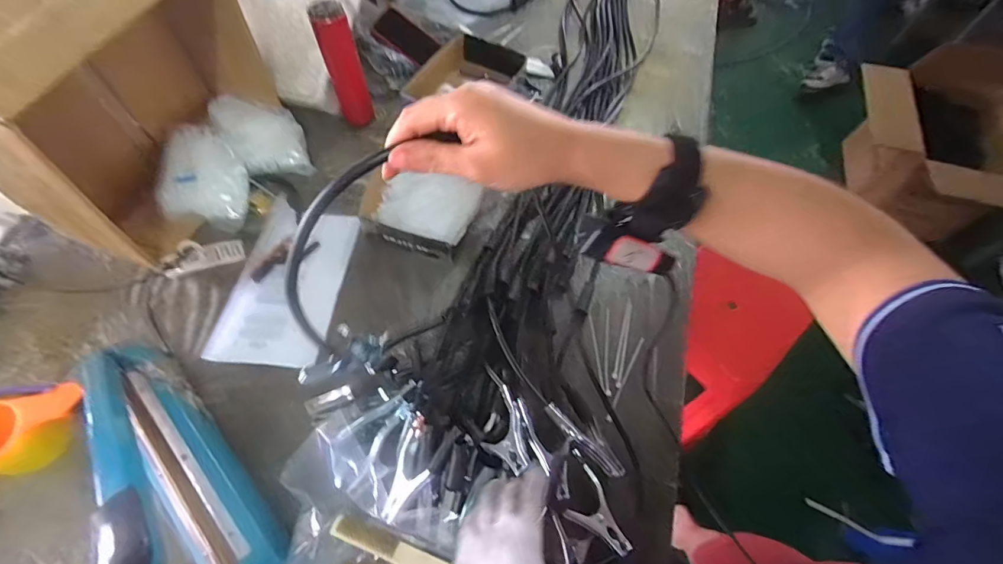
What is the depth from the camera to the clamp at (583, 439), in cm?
60.6
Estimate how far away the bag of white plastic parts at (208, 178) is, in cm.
82.8
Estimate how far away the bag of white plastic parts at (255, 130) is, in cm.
90.6
